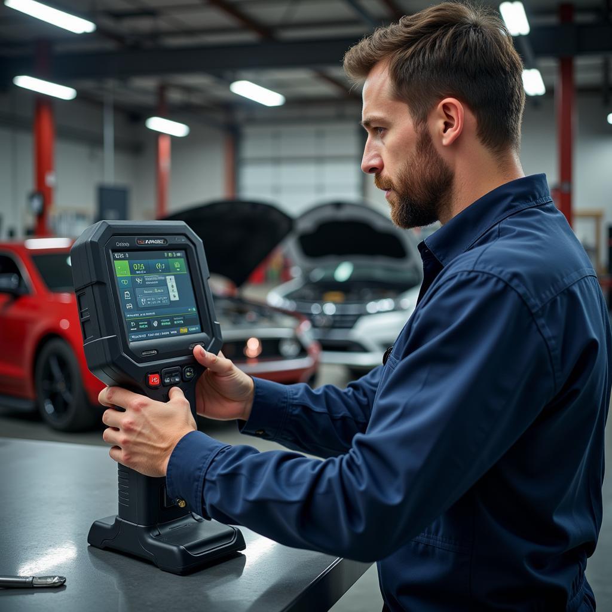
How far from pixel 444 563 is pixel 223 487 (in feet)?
1.05

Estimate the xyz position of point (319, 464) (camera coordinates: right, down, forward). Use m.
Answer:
(0.02, 0.21, 0.99)

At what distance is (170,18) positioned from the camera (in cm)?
1266

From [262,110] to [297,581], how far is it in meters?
20.5

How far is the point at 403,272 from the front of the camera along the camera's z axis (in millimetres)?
7598

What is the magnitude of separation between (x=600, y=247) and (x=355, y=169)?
8144mm

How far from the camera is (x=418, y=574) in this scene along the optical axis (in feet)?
3.44

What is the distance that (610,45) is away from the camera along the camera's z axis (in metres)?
9.89

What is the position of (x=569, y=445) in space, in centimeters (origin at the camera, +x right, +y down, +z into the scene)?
(36, 19, 103)

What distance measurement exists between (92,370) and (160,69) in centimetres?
1134

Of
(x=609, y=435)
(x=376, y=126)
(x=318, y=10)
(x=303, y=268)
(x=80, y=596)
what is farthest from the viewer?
(x=318, y=10)

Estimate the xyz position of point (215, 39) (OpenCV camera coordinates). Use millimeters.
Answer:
(-1687, -4972, 13953)

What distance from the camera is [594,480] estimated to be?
1171 millimetres

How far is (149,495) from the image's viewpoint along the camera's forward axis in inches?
45.6

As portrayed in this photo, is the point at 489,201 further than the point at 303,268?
No

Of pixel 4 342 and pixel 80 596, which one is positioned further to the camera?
pixel 4 342

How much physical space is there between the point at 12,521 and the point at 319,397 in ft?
1.94

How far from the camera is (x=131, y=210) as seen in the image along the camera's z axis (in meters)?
22.5

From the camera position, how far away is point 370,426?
100 centimetres

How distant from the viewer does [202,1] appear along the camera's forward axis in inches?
463

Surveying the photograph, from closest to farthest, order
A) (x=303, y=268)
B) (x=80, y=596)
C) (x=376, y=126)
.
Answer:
1. (x=80, y=596)
2. (x=376, y=126)
3. (x=303, y=268)

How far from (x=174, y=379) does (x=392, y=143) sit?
506 millimetres

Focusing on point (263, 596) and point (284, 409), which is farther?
point (284, 409)
